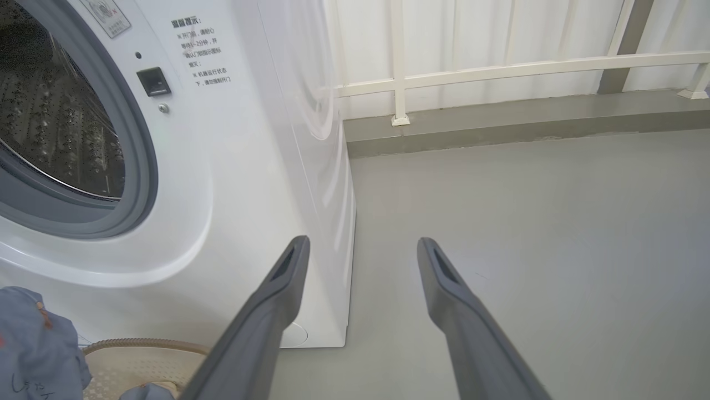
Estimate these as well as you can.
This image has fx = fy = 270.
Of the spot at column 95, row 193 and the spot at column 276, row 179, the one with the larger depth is the spot at column 95, row 193.
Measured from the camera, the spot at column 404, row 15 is 888 mm away.
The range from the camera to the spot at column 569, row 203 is 674 mm.
